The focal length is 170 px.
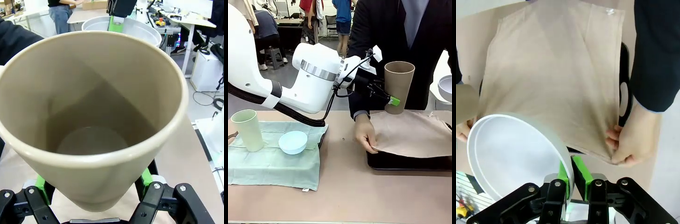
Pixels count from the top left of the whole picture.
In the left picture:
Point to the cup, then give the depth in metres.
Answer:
(91,117), 0.155 metres

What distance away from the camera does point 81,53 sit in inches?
4.50

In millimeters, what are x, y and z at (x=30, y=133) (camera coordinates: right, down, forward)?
(-54, 14, 104)

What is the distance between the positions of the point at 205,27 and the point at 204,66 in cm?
67.5

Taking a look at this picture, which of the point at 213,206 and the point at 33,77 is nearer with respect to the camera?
the point at 33,77

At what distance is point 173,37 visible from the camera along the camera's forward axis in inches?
66.99

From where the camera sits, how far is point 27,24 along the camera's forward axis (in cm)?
270.3

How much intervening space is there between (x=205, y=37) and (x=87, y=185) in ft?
8.963

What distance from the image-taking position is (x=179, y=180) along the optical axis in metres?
0.378

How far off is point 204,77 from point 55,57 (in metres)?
2.098

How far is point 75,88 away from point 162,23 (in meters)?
1.888

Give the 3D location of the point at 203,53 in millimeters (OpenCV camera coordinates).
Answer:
(1087, -688, 1724)

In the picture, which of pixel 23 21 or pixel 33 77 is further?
pixel 23 21

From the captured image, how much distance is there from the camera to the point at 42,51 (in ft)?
0.323

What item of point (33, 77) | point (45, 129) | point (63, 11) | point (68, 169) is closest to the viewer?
point (68, 169)

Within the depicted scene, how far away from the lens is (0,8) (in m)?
2.647

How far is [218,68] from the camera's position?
1691 millimetres

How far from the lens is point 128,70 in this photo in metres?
0.117
